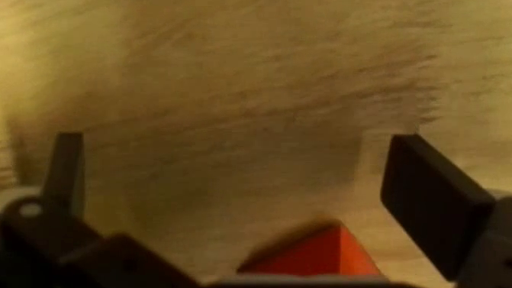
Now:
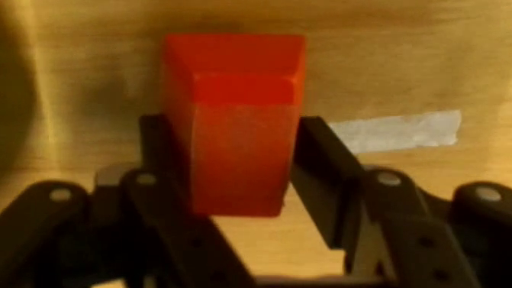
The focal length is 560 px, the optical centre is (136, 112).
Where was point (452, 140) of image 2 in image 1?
out of view
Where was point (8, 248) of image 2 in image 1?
on the gripper
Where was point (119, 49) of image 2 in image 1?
out of view
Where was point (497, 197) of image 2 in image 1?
on the gripper
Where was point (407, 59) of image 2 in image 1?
out of view
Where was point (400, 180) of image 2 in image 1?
on the gripper
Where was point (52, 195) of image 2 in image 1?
on the gripper
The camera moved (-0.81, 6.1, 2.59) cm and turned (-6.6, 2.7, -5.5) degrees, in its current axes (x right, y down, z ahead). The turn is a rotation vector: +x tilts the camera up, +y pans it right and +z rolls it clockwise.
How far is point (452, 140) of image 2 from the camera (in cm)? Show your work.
Match in image 1: out of view, so can't triangulate
Depth by eye ≈ 17.8 cm
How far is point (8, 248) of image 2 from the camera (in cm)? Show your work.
Match in image 1: it moves with the camera, so can't triangulate
Depth by eye ≈ 10.0 cm
